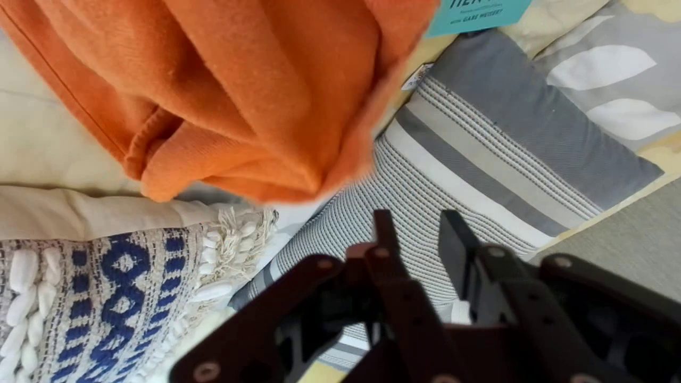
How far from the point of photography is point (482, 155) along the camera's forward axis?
0.47m

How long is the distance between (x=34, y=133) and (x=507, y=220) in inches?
19.81

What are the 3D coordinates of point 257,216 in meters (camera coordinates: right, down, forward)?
(-0.097, 0.025, 0.437)

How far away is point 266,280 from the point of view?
68.3 centimetres

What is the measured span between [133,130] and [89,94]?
0.04m

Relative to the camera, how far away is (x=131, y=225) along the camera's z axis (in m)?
0.34

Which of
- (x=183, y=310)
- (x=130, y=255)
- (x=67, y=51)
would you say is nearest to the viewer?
(x=67, y=51)

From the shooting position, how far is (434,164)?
0.49 metres

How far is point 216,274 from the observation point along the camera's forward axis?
1.364 feet

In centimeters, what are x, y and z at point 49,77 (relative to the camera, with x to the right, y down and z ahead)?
(-17.8, -7.0, 23.7)

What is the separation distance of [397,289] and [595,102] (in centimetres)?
58.2

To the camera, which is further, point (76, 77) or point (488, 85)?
point (488, 85)

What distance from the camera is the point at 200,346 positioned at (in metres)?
0.09

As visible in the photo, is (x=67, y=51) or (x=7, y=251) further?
(x=7, y=251)

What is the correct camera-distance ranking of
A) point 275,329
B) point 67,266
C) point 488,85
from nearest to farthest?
point 275,329 < point 67,266 < point 488,85

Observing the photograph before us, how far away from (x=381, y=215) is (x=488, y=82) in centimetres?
35.8

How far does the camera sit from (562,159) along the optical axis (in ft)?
1.59

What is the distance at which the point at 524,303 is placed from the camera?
0.09m

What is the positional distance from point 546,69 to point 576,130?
0.12 meters

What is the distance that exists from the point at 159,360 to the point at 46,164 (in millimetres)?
262

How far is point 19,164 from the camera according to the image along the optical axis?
28.1 centimetres

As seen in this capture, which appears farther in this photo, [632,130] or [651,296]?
[632,130]

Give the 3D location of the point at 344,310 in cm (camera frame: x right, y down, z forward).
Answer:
(0.0, 3.6, 12.0)
